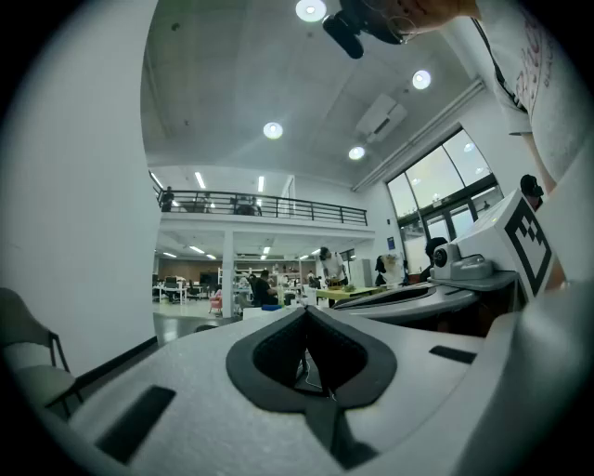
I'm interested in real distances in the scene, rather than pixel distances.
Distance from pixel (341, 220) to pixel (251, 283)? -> 4.06m
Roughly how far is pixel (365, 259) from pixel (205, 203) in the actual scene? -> 6.43m
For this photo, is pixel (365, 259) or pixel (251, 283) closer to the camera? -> pixel (251, 283)
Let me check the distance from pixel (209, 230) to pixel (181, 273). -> 6.17m
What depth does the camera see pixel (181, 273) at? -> 6.86m
